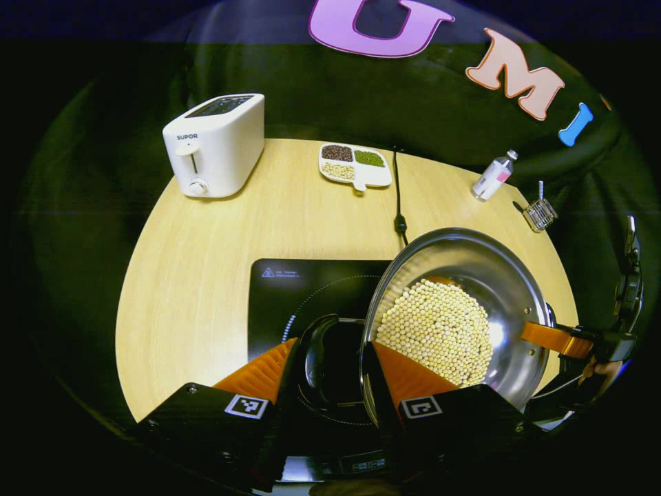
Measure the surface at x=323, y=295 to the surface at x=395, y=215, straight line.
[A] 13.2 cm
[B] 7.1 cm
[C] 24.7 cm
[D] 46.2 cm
C
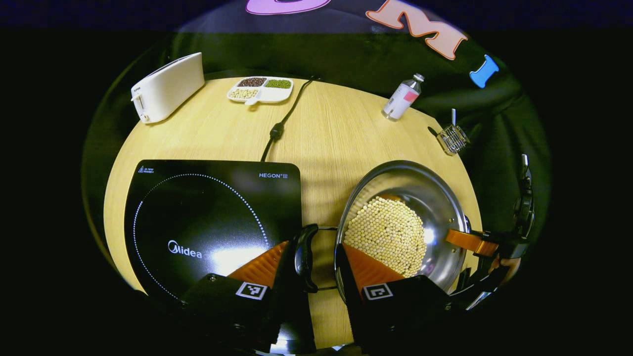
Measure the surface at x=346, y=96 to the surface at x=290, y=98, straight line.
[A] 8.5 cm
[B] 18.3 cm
B
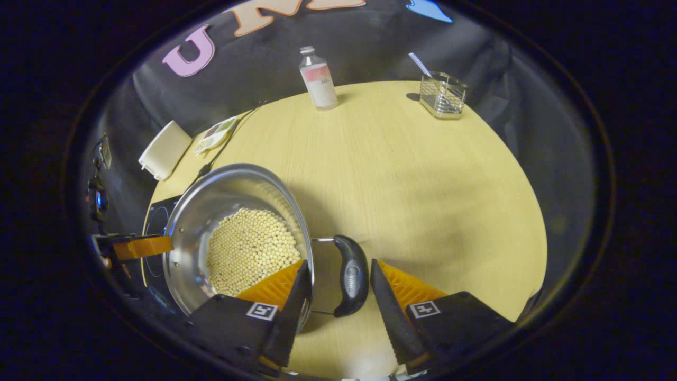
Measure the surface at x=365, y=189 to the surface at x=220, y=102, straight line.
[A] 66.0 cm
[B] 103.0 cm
A
